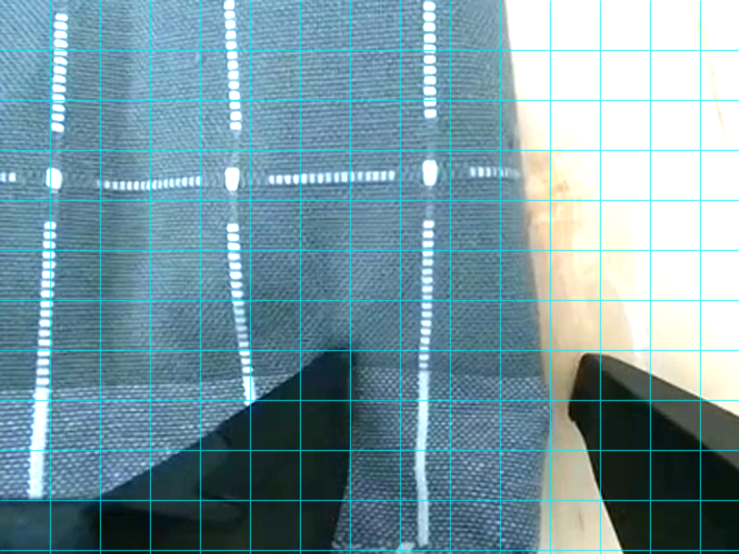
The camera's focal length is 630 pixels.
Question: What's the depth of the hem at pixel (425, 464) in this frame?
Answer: The camera is 9.8 centimetres from the hem at pixel (425, 464).

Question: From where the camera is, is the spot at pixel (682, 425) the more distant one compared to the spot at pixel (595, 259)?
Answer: No.

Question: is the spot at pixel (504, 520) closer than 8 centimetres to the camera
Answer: No.

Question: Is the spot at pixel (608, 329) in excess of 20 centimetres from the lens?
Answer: No.

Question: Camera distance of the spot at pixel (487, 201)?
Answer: It's about 10.2 centimetres away.

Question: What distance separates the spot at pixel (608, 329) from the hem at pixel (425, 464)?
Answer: It comes to 3.7 centimetres.

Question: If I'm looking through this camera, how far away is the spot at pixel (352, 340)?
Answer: 10.2 centimetres or so.

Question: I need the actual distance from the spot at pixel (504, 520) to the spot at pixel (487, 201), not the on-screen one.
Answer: They're about 5.1 centimetres apart.

